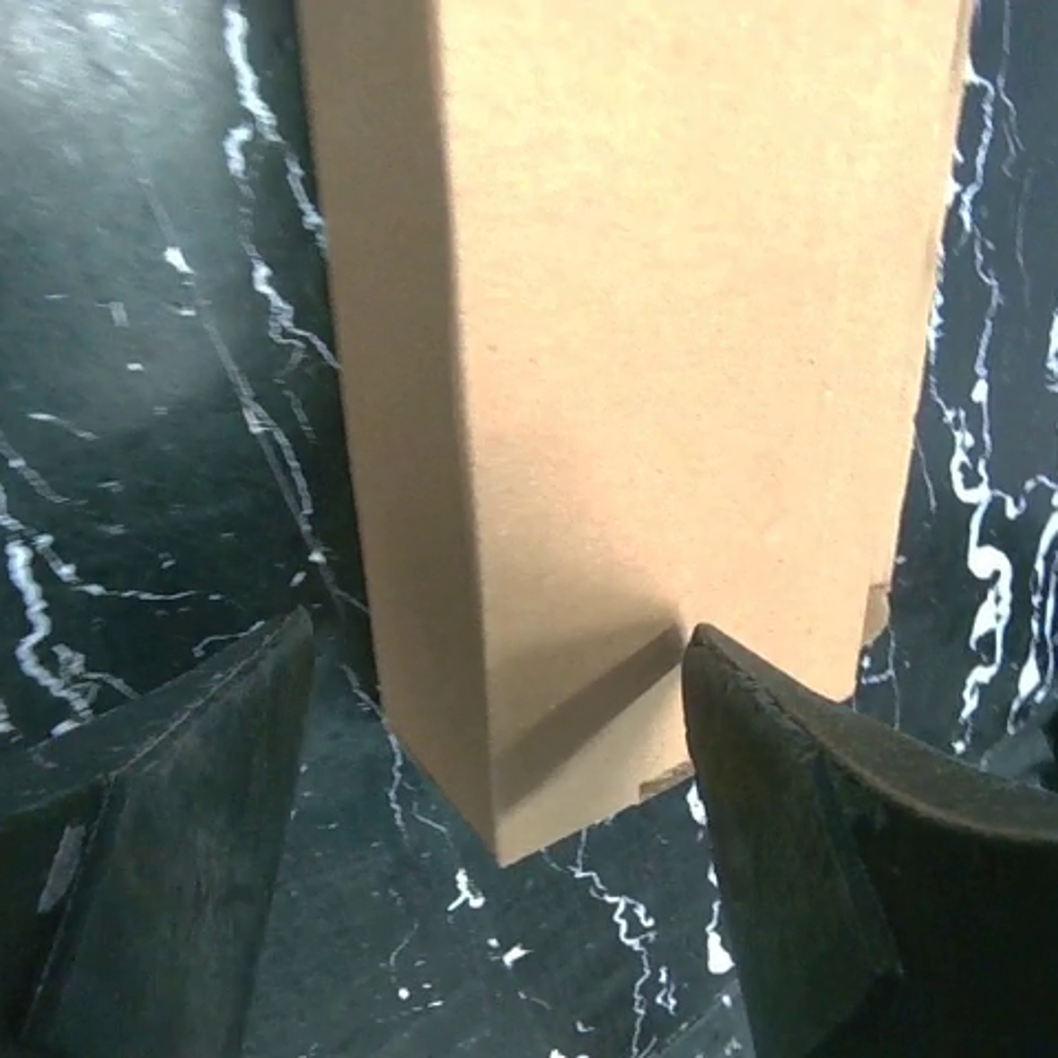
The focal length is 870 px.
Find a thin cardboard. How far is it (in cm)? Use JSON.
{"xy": [635, 230], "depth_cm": 11.7}
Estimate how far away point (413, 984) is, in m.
0.223
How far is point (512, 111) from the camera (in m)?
0.103
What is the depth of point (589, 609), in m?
0.137
